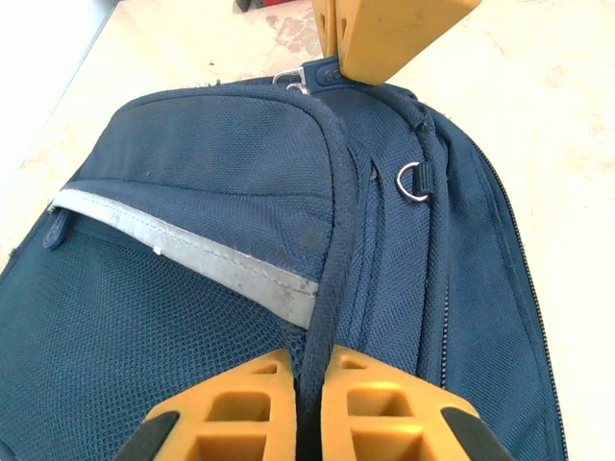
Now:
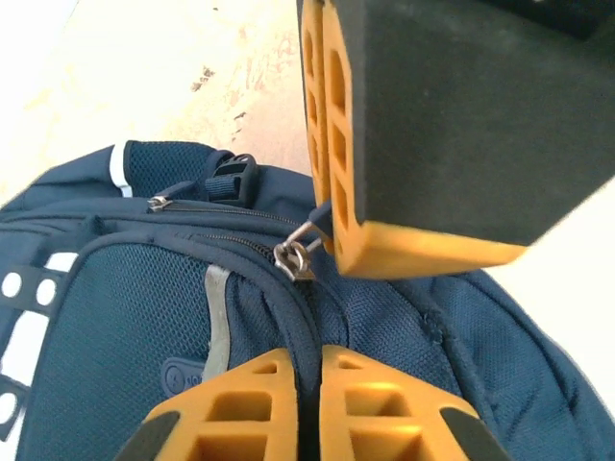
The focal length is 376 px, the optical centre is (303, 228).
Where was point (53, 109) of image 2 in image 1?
[52, 165]
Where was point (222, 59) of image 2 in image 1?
hidden
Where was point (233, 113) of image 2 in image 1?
hidden
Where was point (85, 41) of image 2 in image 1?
[84, 102]
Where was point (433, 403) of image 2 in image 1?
on the gripper
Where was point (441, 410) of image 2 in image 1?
on the gripper
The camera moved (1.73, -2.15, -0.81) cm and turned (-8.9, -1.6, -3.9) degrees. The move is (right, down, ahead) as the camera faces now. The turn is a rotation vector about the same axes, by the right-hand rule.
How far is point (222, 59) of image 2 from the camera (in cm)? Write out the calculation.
Same point in image 1: hidden, so can't triangulate
Estimated depth ≈ 37.6 cm
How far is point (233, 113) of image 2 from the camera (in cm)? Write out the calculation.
Same point in image 1: hidden, so can't triangulate
Estimated depth ≈ 34.2 cm
